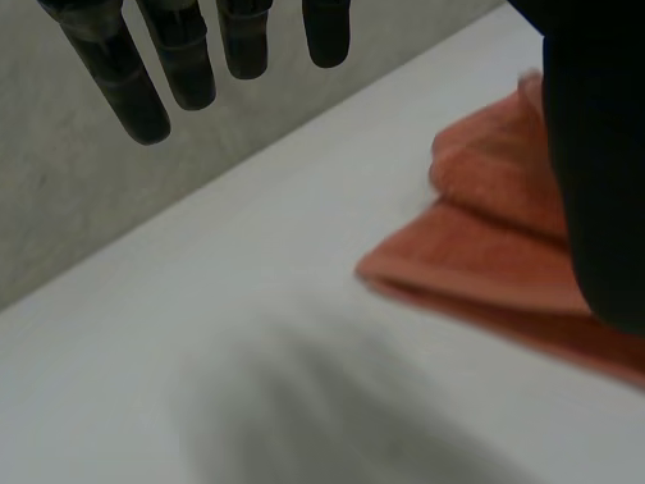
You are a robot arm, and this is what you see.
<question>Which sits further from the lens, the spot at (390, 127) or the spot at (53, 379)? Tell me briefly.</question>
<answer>My answer is the spot at (390, 127).</answer>
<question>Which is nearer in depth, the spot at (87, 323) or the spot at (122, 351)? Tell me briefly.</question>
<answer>The spot at (122, 351) is closest.</answer>
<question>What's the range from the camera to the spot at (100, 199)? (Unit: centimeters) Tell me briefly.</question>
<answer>The spot at (100, 199) sits about 61.1 cm away.</answer>
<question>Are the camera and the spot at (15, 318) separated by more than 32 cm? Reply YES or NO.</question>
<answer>YES.</answer>
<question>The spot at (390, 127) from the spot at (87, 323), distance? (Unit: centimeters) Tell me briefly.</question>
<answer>Somewhere around 35.7 cm.</answer>
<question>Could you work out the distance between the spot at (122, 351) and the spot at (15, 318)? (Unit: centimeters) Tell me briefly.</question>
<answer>It's about 23.1 cm.</answer>
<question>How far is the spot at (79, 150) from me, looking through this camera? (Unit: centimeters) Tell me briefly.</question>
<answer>59.0 cm.</answer>
